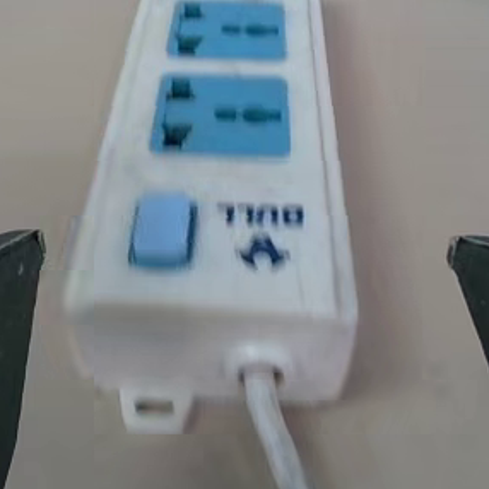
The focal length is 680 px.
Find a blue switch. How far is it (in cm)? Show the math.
Pixel: (163, 231)
Edges: (134, 228), (194, 233)
Size in the image = sqrt((194 - 134)**2 + (233 - 228)**2) = 60 px
Actual size ~ 1.2 cm
Distance = focal length * actual size / size in the image = 680 * 1.2 / 60 = 13.6 cm
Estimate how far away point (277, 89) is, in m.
0.18
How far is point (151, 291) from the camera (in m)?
0.13
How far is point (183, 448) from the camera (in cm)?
15.5
